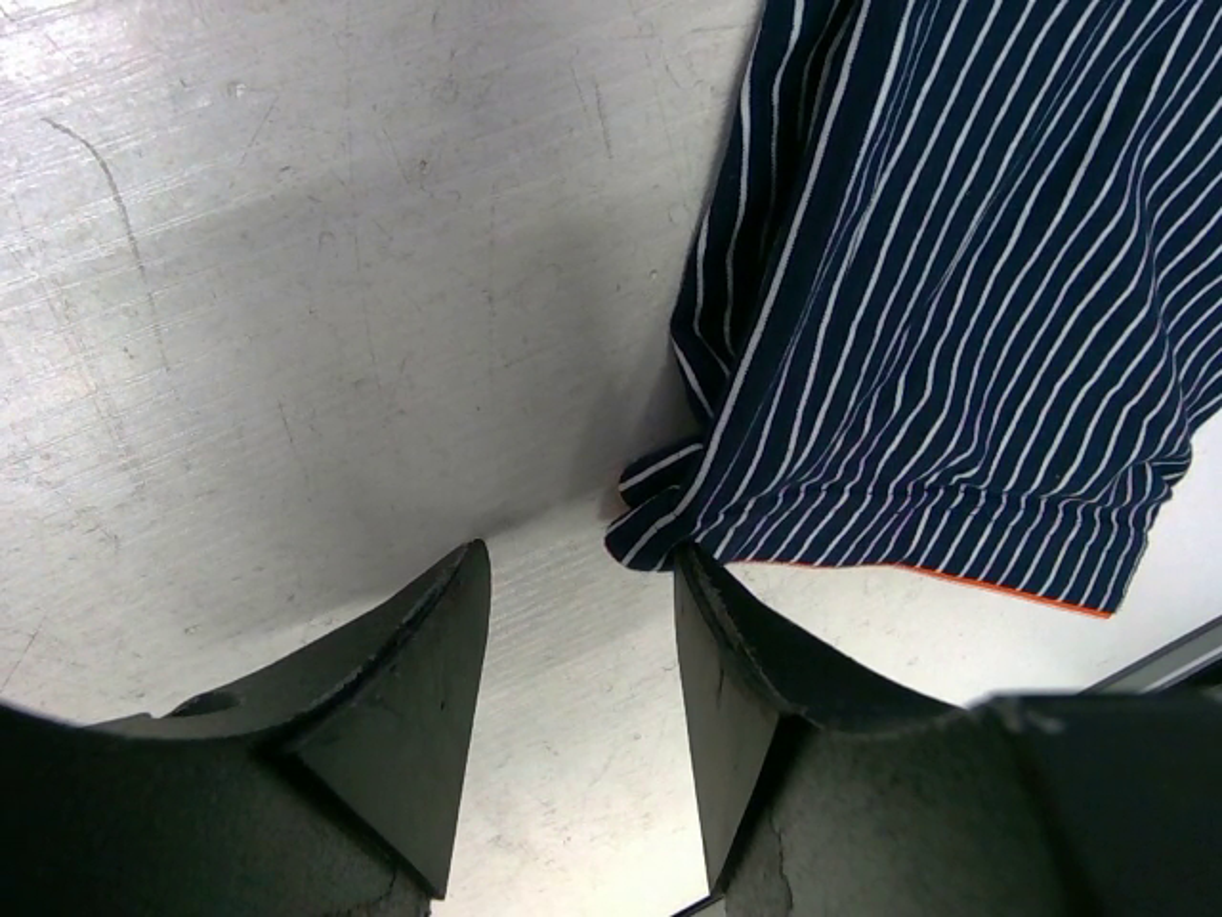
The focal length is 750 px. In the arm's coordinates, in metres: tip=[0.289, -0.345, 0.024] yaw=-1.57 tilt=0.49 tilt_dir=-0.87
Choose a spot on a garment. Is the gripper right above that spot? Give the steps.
Garment: at (948, 319)
Spot straight below the gripper: (572, 524)
Offset right in the picture ≈ 0.080 m
Offset up in the picture ≈ 0.037 m
Picture right, in the arm's axes = (cos(yaw), sin(yaw)) = (cos(-1.57), sin(-1.57)) = (0.001, -1.000)
Picture up, in the arm's axes = (-sin(yaw), cos(yaw)) = (1.000, 0.001)
Move = offset right × picture right + offset up × picture up = 0.080 × (0.001, -1.000) + 0.037 × (1.000, 0.001) = (0.037, -0.080) m
New position = tip + move = (0.289, -0.345) + (0.037, -0.080) = (0.326, -0.425) m
Distance to move = √(0.037² + (-0.080)²) = 0.088 m
Lined up (within 0.02 m)? 0.088 ≥ 0.02, so no
